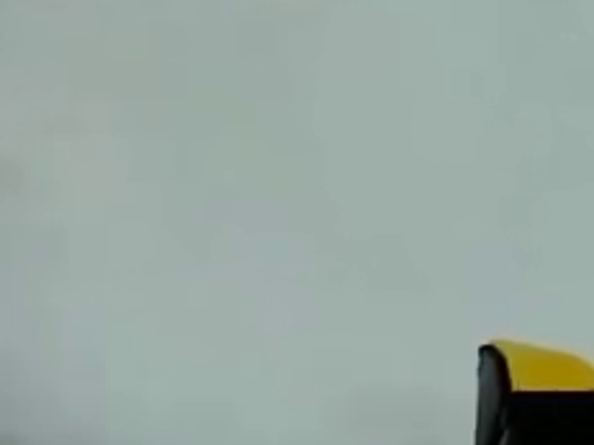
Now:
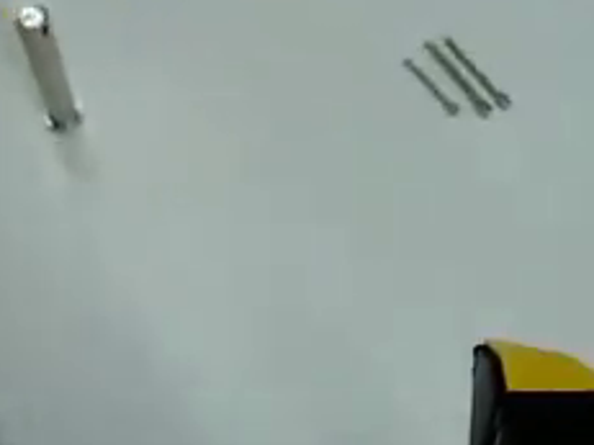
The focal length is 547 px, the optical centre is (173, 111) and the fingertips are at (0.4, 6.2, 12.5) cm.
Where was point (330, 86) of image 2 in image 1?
[174, 21]
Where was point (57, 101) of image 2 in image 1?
out of view
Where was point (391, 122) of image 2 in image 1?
[233, 22]
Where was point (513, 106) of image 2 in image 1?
out of view
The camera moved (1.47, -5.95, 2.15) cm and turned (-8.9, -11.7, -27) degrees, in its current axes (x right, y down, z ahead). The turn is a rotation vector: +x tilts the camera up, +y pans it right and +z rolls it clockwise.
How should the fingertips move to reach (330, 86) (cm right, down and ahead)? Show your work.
Same point in image 1: (174, 21)
Lens distortion: small
Without the rotation = (174, 21) rotated by (8.9, 11.7, 27) degrees = (350, -32)
Shift in y = -32 - 86 = -118 px
Pixels from centre = -32 - 111 = -143 px
Depth = (focal length · move down - pixels from centre · move ahead) / shift = (547 · (-5.95) - (-143) · 2.15) / (-118) = (-3254.65 - (-307.45)) / (-118) = -2947.2 / (-118) = 25.0 cm
Right of the camera ≈ 7.4 cm
Down from the camera ≈ -1.2 cm
Offset = (right, down, depth) - fingertips = (7.4, -1.2, 25.0) - (0.4, 6.2, 12.5) = (7.0, -7.4, 12.5) cm
Is that point where the fingertips would close? no
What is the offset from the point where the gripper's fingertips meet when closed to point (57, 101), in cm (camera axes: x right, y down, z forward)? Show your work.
Same point in image 1: out of view, so can't triangulate
Depth ≈ 23.4 cm
Right of the camera = (x - centre x) · depth / focal length = (57 - 173) · 23.4 / 547 = -5.0 cm
Down from the camera = (y - centre y) · depth / focal length = (101 - 111) · 23.4 / 547 = -0.4 cm
Offset = (right, down, depth) - fingertips = (-5.0, -0.4, 23.4) - (0.4, 6.2, 12.5) = (-5.4, -6.6, 10.9) cm
Is that point where the fingertips would close? no
